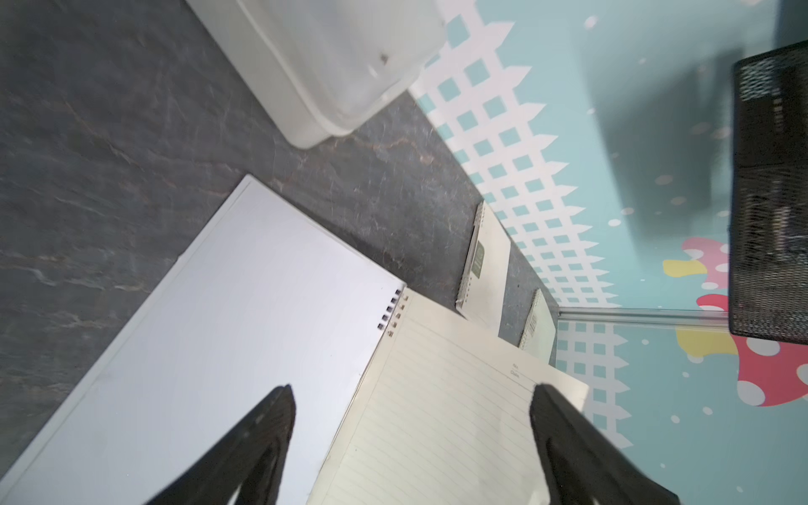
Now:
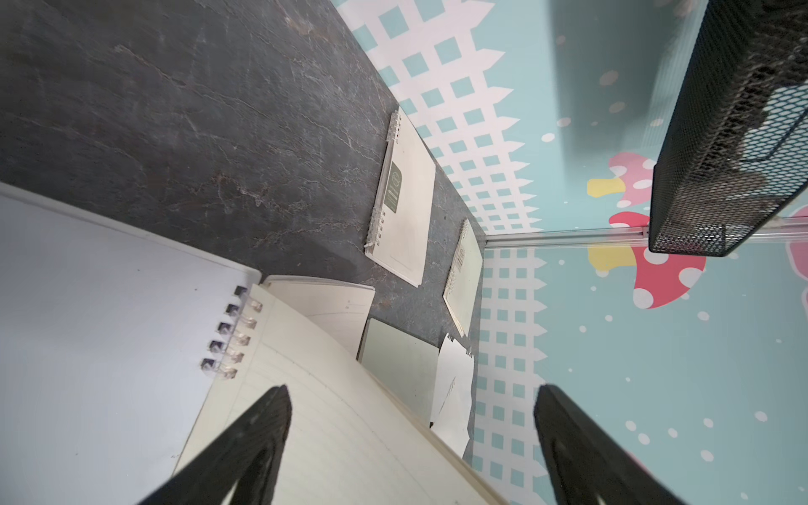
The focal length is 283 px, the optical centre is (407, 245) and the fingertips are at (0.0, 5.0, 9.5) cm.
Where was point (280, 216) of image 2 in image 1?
[409, 275]
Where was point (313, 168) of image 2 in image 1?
[428, 245]
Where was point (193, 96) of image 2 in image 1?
[378, 208]
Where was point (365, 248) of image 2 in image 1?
[456, 303]
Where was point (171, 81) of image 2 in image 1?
[371, 201]
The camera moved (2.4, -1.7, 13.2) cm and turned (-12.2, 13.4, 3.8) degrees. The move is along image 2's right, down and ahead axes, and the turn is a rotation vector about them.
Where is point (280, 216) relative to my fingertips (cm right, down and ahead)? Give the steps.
Same point in image 1: (409, 275)
Lens distortion: small
Corrected for the turn = (409, 275) rotated by (12.2, -13.4, -3.8) degrees = (341, 216)
Shift in x = 341 - 280 = 61 px
Pixels from centre = 341 - 407 = -66 px
Depth = (focal length * move right - pixels from centre * move ahead) / shift = (283 * 2.4 - (-66) * 13.2) / 61 = (679.2 - (-871.2)) / 61 = 1550.4 / 61 = 25.4 cm
Right of the camera ≈ -11.5 cm
Down from the camera ≈ -2.4 cm
Offset = (right, down, depth) - fingertips = (-11.5, -2.4, 25.4) - (0.0, 5.0, 9.5) = (-11.5, -7.4, 15.9) cm
Between the fingers? no
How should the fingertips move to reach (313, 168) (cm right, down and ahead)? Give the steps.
Same point in image 1: (428, 245)
Lens distortion: small
Corrected for the turn = (428, 245) rotated by (12.2, -13.4, -3.8) degrees = (359, 184)
Shift in x = 359 - 313 = 46 px
Pixels from centre = 359 - 407 = -48 px
Depth = (focal length * move right - pixels from centre * move ahead) / shift = (283 * 2.4 - (-48) * 13.2) / 46 = (679.2 - (-633.6)) / 46 = 1312.8 / 46 = 28.5 cm
Right of the camera ≈ -9.6 cm
Down from the camera ≈ -7.3 cm
Offset = (right, down, depth) - fingertips = (-9.6, -7.3, 28.5) - (0.0, 5.0, 9.5) = (-9.6, -12.3, 19.0) cm
Between the fingers? no
